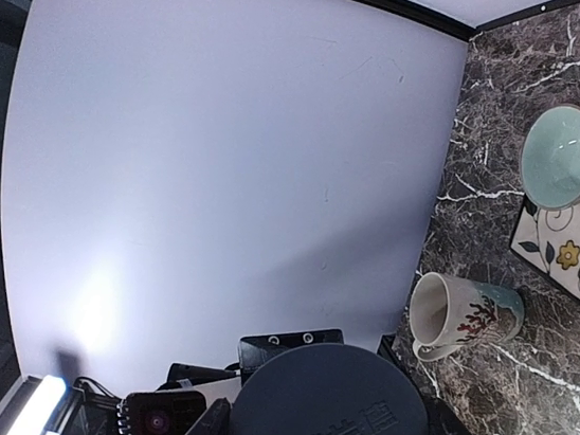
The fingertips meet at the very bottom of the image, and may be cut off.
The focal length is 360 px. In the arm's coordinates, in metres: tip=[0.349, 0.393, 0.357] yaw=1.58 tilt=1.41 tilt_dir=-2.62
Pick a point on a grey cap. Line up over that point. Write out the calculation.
Grey cap: at (328, 403)
Where the gripper would land: right of the picture
Gap right in the picture ≈ 0.015 m (as if seen from straight overhead; perspective puts the point's pixel left of the landing spot)
Gap up in the picture ≈ 0.003 m
Picture right, in the arm's axes = (cos(yaw), sin(yaw)) = (cos(1.58), sin(1.58)) = (-0.009, 1.000)
Picture up, in the arm's axes = (-sin(yaw), cos(yaw)) = (-1.000, -0.009)
Move = gap right * picture right + gap up * picture up = 0.015 * (-0.009, 1.000) + 0.003 * (-1.000, -0.009) = (-0.003, 0.015) m
Goal = tip + move = (0.349, 0.393) + (-0.003, 0.015) = (0.346, 0.408) m
Distance to move = sqrt((-0.003)^2 + 0.015^2) = 0.015 m
Lined up already (within 0.02 m)? 0.015 < 0.02, so yes
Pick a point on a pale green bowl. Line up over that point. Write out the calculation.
Pale green bowl: at (564, 153)
Where the gripper would land: right of the picture
Gap right in the picture ≈ -0.043 m
Gap up in the picture ≈ 0.263 m
Picture right, in the arm's axes = (cos(yaw), sin(yaw)) = (cos(1.58), sin(1.58)) = (-0.009, 1.000)
Picture up, in the arm's axes = (-sin(yaw), cos(yaw)) = (-1.000, -0.009)
Move = gap right * picture right + gap up * picture up = -0.043 * (-0.009, 1.000) + 0.263 * (-1.000, -0.009) = (-0.263, -0.045) m
Goal = tip + move = (0.349, 0.393) + (-0.263, -0.045) = (0.086, 0.348) m
Distance to move = sqrt((-0.263)^2 + (-0.045)^2) = 0.267 m
Lined up already (within 0.02 m)? 0.267 >= 0.02, so no
